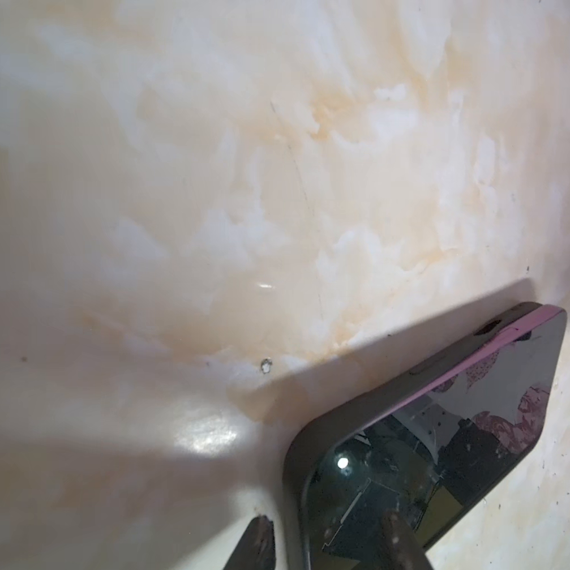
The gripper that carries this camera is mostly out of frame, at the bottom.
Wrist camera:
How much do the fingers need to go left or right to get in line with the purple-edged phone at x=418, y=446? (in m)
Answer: The TCP must translate sideways to align with the purple-edged phone at x=418, y=446, by 0.032 m right.
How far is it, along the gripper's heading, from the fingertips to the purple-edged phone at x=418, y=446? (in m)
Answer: Measured along the approach axis, the fingertips are short of the purple-edged phone at x=418, y=446 by 0.035 m.
